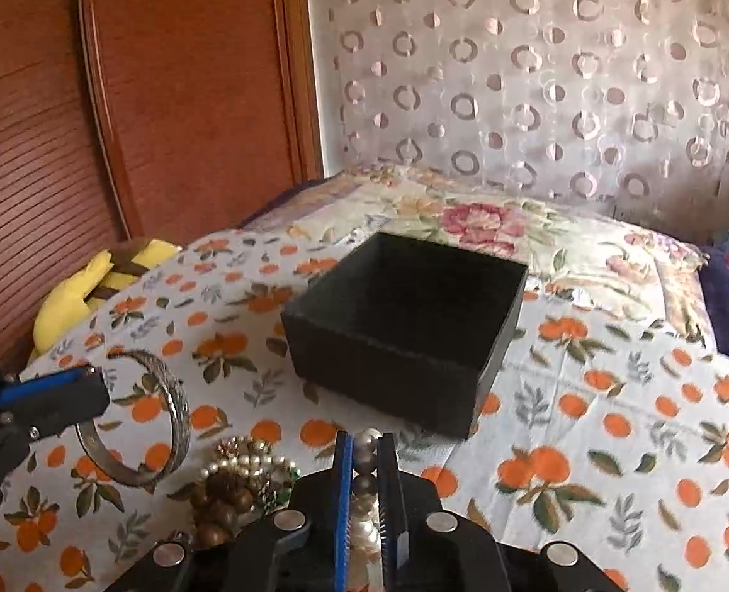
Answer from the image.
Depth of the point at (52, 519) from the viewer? 162 mm
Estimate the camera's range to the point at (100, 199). 766 mm
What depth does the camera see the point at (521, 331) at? 289 mm
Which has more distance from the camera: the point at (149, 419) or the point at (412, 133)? The point at (412, 133)
